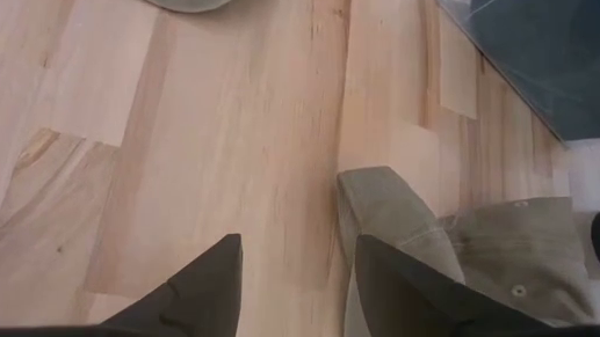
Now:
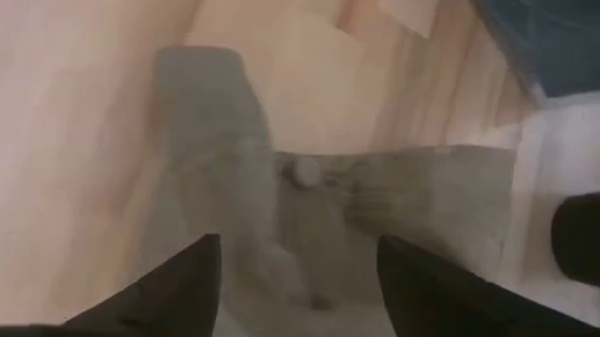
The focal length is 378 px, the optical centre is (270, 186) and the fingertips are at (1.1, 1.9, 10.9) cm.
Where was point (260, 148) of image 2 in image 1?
[441, 232]
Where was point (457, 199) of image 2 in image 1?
[548, 238]
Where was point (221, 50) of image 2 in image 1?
[380, 168]
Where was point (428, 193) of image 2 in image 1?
[527, 237]
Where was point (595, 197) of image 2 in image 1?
out of view
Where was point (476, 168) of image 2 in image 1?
[552, 213]
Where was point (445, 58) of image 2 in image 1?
[490, 129]
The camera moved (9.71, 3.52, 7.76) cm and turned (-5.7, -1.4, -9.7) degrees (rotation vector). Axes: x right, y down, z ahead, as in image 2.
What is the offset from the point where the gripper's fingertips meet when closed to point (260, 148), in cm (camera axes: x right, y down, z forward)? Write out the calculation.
Same point in image 1: (441, 232)
Lens distortion: small
Corrected for the turn = (441, 232) rotated by (5.7, 1.4, 9.7) degrees = (443, 224)
Shift in x = 443 - 260 = 183 px
Pixels from centre = 443 - 270 = 173 px
Depth = (focal length * move right - pixels from centre * move ahead) / shift = (378 * 9.71 - 173 * 7.76) / 183 = (3670.38 - 1342.48) / 183 = 2327.9 / 183 = 12.7 cm
Right of the camera = (x - centre x) * depth / focal length = (260 - 270) * 12.7 / 378 = -0.3 cm
Down from the camera = (y - centre y) * depth / focal length = (148 - 186) * 12.7 / 378 = -1.3 cm
From the fingertips = (right, down, depth) - fingertips = (-0.3, -1.3, 12.7) - (1.1, 1.9, 10.9) = (-1.4, -3.2, 1.8) cm
Between the fingers? no
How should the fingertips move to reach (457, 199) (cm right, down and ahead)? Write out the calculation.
Same point in image 1: (548, 238)
Lens distortion: small
Corrected for the turn = (548, 238) rotated by (5.7, 1.4, 9.7) degrees = (548, 248)
Shift in x = 548 - 457 = 91 px
Pixels from centre = 548 - 270 = 278 px
Depth = (focal length * move right - pixels from centre * move ahead) / shift = (378 * 9.71 - 278 * 7.76) / 91 = (3670.38 - 2157.28) / 91 = 1513.1 / 91 = 16.6 cm
Right of the camera = (x - centre x) * depth / focal length = (457 - 270) * 16.6 / 378 = 8.2 cm
Down from the camera = (y - centre y) * depth / focal length = (199 - 186) * 16.6 / 378 = 0.6 cm
From the fingertips = (right, down, depth) - fingertips = (8.2, 0.6, 16.6) - (1.1, 1.9, 10.9) = (7.1, -1.3, 5.7) cm
Between the fingers? no
